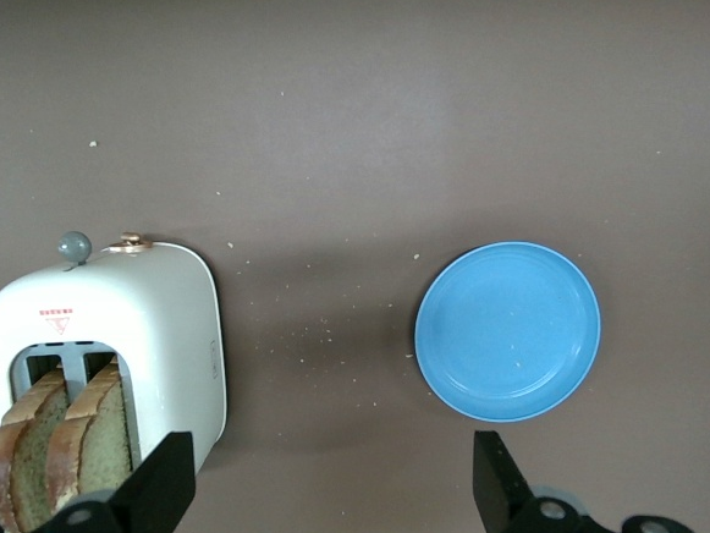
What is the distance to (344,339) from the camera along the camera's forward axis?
519mm

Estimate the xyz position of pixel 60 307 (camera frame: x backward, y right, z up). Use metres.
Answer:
(-0.343, -0.212, -0.029)

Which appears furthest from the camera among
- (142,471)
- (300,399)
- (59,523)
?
(300,399)

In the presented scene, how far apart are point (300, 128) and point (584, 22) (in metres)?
0.306

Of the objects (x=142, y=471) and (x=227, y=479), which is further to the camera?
(x=227, y=479)

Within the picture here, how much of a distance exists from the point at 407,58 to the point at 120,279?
335 mm

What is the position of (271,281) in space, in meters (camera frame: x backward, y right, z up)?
(-0.507, -0.088, -0.016)

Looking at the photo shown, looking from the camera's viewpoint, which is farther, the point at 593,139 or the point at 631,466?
the point at 631,466

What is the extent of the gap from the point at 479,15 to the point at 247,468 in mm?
547

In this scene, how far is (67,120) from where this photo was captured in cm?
47.6

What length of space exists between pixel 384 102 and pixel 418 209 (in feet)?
0.376

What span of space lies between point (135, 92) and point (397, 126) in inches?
10.42

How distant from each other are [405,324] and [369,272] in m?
0.070

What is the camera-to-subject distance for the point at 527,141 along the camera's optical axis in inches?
19.07

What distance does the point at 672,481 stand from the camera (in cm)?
55.5

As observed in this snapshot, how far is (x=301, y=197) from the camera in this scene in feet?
1.614

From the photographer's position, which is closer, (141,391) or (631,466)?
(141,391)

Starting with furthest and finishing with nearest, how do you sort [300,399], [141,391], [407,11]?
[300,399], [407,11], [141,391]

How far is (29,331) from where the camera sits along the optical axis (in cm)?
34.6

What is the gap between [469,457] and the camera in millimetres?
546

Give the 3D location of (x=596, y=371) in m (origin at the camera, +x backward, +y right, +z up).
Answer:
(-0.530, 0.275, -0.119)

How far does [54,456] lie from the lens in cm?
29.7

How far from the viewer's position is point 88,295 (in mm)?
344
